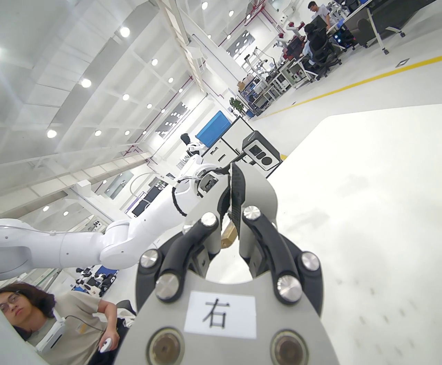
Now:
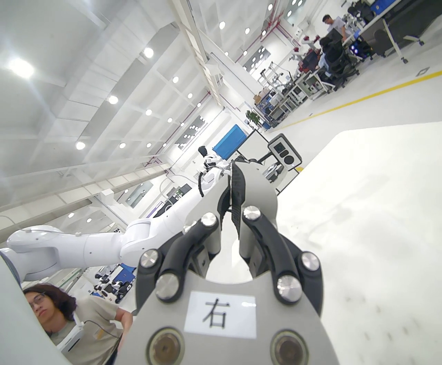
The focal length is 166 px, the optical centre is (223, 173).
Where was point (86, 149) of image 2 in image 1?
[58, 137]
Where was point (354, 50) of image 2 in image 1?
[337, 39]
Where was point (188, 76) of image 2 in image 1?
[168, 58]
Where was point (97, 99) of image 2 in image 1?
[68, 82]
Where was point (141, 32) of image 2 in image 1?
[117, 10]
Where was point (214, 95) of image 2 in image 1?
[196, 80]
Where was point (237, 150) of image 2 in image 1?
[221, 137]
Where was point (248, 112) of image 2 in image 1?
[232, 99]
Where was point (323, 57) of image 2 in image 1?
[307, 45]
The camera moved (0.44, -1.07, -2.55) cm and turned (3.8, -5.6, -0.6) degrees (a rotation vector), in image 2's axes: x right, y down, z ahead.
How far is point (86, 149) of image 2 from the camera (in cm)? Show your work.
In image 1: (58, 137)
Lens distortion: too large to triangulate
Depth by eye ≈ 394.2 cm
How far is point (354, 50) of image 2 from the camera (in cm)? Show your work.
In image 1: (337, 39)
Lens distortion: too large to triangulate
Depth by eye ≈ 357.9 cm
